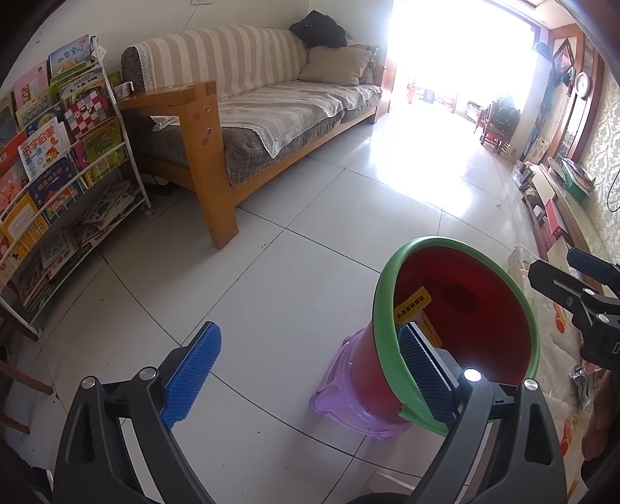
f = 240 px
Looking at this photo, would you say the spot at (130,168) is nearer to the camera than the spot at (163,357)? Answer: no
Tell me if the spot at (162,191) is farther away than the spot at (150,261). Answer: yes
Find the distance between the spot at (445,99) and the camera. (in cm) No need to be exact. Write numbers in words. Answer: three hundred twenty-five centimetres
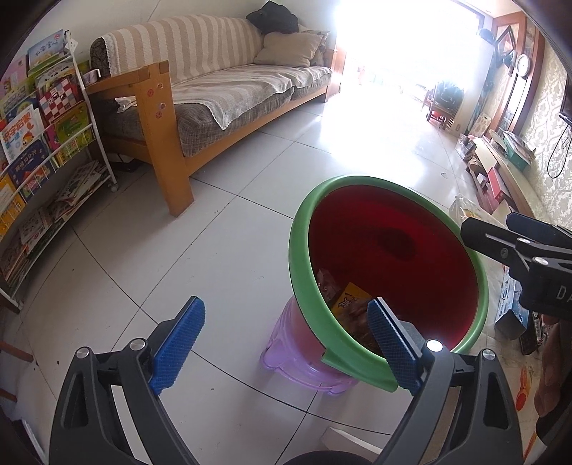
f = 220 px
Looking at this photo, would you say the spot at (185,408) is nearer to the camera than the spot at (215,237)? Answer: yes
Tell me if the spot at (146,314) is farther away than the spot at (354,63). Answer: no
Find the distance between the spot at (361,138) and the camera. (in cm) No need to be exact. Write numbers in words. Answer: one hundred forty-two centimetres
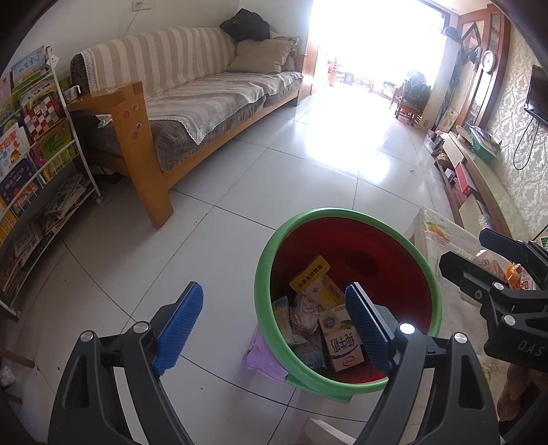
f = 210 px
Looking at this photo, would you say the spot at (381,237) is nearer to the camera than the spot at (440,295)? Answer: no
Tell me if the spot at (414,98) is farther away than the spot at (264,354). Answer: yes
Find the distance between the spot at (111,184) and the camera. (in cm) No need to be exact. Write numbers in words. Answer: ninety-seven centimetres
